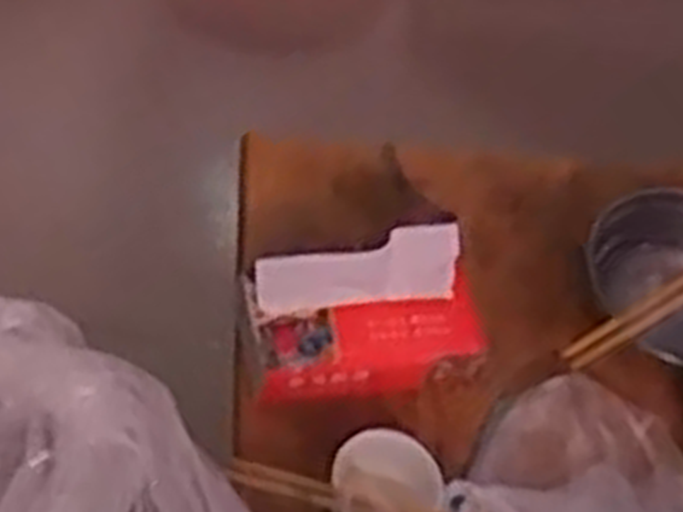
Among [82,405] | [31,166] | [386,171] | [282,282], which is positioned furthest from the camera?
[31,166]

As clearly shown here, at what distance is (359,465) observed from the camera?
3.007 feet

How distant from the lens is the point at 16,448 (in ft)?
1.514

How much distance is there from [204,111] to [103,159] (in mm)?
148

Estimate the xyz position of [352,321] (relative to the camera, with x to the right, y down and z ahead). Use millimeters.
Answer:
(6, 44, 951)

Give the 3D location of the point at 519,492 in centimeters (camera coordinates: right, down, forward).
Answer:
(11.5, 15.6, 95.6)

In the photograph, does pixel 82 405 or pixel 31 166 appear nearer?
pixel 82 405

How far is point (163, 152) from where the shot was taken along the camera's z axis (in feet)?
5.901

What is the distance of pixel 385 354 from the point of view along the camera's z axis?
38.21 inches

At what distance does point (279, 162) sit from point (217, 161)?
73.5 centimetres

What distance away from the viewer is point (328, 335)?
3.102ft

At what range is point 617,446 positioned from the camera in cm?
99.3

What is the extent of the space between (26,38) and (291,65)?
0.359m

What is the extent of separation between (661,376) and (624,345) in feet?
0.125

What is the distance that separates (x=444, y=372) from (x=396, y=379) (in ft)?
0.117

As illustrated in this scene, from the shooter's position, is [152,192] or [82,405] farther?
[152,192]

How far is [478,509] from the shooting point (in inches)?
37.33

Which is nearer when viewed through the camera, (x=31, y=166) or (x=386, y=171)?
(x=386, y=171)

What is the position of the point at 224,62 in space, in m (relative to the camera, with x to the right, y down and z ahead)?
(-0.155, -0.259, 1.825)

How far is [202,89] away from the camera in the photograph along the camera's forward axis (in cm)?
180.9

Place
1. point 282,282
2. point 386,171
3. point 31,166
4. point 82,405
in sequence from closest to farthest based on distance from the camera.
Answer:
point 82,405, point 282,282, point 386,171, point 31,166

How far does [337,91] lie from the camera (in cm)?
186.0

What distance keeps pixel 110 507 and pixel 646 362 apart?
671 mm
